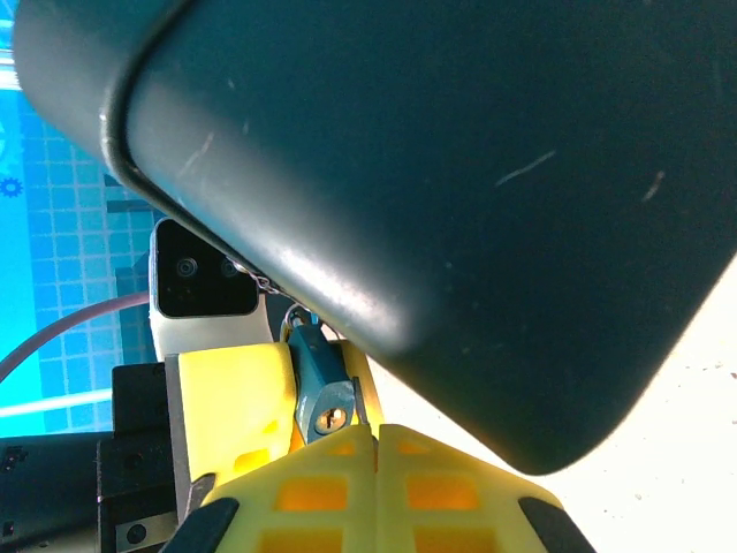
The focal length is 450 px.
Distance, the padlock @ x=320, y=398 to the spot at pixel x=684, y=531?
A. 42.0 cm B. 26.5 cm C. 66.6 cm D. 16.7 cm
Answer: D.
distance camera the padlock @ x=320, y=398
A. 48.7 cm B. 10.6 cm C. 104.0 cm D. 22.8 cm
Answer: B.
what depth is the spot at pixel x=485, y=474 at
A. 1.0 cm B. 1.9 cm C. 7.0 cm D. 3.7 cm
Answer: C.
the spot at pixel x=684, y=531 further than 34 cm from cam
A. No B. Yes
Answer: A.
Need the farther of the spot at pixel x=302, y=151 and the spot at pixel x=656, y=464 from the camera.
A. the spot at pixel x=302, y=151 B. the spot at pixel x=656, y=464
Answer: B.
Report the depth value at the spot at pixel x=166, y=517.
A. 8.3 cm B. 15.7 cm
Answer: B.
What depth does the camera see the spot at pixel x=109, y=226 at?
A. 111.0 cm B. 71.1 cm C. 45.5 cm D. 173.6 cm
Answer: B.
